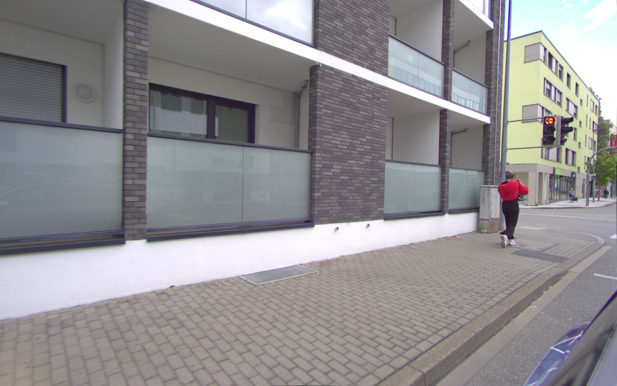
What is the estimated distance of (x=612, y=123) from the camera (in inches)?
2440

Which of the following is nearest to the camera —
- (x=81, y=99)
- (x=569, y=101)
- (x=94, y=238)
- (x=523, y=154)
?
(x=94, y=238)

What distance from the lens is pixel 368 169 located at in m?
6.34

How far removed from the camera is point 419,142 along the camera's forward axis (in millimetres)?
9043

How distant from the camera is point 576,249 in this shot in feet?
23.9

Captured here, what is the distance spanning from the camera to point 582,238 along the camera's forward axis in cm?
881

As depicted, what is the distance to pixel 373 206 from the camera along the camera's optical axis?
6462 millimetres

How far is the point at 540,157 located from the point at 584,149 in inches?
839

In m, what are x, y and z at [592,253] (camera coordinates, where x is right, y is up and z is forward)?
(6.37, -1.37, 7.06)

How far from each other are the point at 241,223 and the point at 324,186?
5.49 feet

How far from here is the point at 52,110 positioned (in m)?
4.72

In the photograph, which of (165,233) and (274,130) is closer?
(165,233)

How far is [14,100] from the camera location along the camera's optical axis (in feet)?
14.5

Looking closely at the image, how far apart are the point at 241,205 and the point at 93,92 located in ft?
9.08

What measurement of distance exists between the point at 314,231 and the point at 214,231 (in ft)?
6.04

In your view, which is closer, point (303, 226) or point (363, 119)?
point (303, 226)

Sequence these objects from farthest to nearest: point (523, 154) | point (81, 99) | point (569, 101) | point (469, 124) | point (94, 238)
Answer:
point (569, 101)
point (523, 154)
point (469, 124)
point (81, 99)
point (94, 238)

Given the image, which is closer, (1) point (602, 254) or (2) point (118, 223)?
(2) point (118, 223)

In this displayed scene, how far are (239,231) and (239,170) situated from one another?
2.83 feet

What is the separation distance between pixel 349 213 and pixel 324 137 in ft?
4.86

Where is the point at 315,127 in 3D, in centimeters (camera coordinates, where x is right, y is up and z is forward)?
(20, 102, 547)

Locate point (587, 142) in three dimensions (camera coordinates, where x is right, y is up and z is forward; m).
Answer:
(40.62, 6.38, 45.76)

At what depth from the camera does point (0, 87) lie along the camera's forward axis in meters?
4.32
